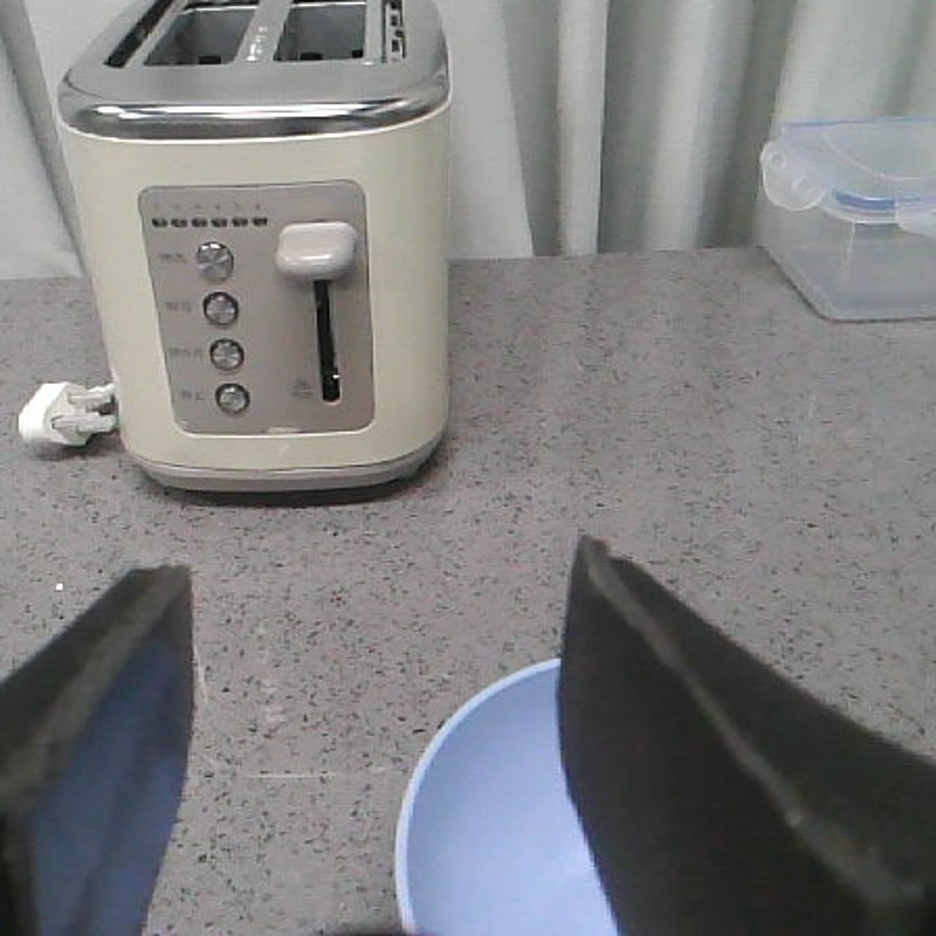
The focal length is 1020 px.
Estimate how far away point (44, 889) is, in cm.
7.5
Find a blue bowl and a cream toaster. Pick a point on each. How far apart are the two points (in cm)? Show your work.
Blue bowl: pixel (490, 847), depth ≈ 29.0 cm
Cream toaster: pixel (255, 124), depth ≈ 35.7 cm
Difference across the image ≈ 23.4 cm
Depth difference = 35.7 - 29.0 = 6.7 cm
Distance = sqrt(difference across the image^2 + depth difference^2) = sqrt(23.4^2 + 6.7^2) = 24.3 cm
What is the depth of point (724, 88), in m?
0.633
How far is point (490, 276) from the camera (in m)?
0.641
